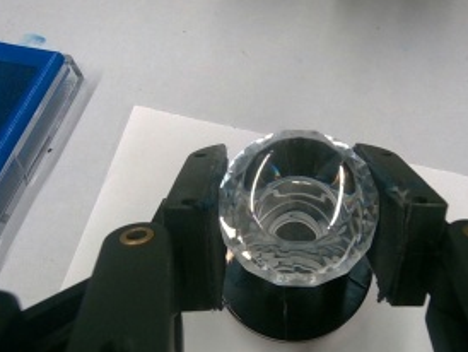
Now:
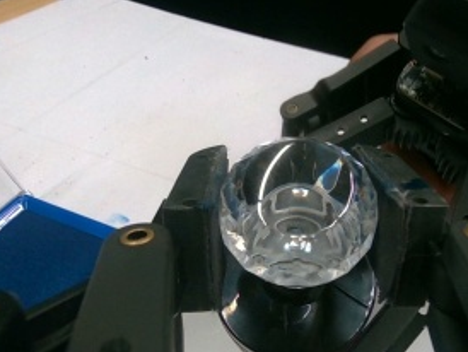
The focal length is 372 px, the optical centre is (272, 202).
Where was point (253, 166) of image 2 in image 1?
moved
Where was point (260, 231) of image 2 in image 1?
moved
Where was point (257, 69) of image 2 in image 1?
out of view
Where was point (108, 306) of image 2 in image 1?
on the gripper
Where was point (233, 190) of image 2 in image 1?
moved
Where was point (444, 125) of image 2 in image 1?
out of view
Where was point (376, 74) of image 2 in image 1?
moved
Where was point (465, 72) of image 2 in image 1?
out of view
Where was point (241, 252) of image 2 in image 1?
moved
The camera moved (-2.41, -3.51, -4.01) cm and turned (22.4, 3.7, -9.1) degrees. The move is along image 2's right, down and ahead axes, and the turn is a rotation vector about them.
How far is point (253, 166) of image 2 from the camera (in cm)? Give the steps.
In image 1: it moved, so can't triangulate
Depth: about 9.4 cm
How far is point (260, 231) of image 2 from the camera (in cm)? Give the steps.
In image 1: it moved, so can't triangulate
Depth: about 8.8 cm
